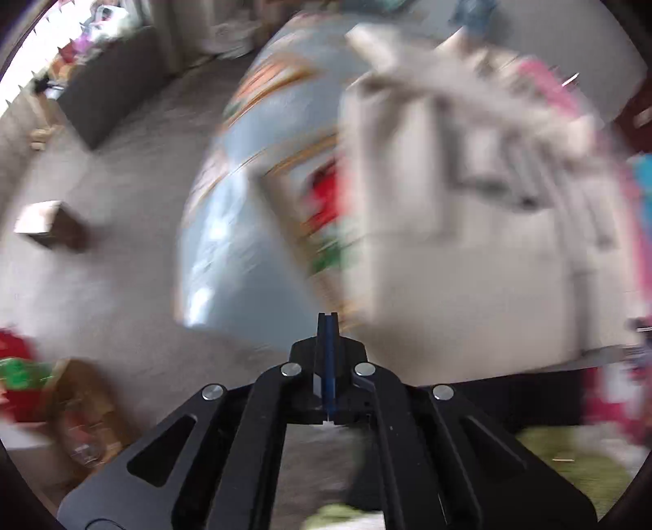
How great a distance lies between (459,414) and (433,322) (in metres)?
0.106

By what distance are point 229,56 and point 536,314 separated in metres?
1.678

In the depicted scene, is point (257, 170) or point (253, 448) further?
point (257, 170)

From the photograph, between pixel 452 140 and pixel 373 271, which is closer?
pixel 373 271

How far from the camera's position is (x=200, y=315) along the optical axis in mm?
152

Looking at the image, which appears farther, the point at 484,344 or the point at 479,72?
the point at 479,72

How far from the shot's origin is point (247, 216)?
164 millimetres

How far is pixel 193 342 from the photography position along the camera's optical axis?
0.564m

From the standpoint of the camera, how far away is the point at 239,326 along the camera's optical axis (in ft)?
0.491

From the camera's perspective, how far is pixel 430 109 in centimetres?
18.8

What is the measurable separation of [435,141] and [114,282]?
34.14 inches

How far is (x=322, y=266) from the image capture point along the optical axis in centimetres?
15.9

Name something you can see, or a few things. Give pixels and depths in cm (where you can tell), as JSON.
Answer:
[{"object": "jacket", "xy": [469, 245], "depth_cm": 16.5}, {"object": "blue patterned mat", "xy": [245, 228], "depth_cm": 16.1}, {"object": "cardboard box", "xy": [49, 224]}]

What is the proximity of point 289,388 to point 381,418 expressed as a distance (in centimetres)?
3.2

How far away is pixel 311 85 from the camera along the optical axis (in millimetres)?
222

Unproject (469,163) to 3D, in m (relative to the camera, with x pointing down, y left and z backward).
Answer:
(-0.083, -0.122, -0.181)

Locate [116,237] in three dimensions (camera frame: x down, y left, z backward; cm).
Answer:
(-7.5, 71.0, -61.5)

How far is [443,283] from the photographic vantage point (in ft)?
0.518
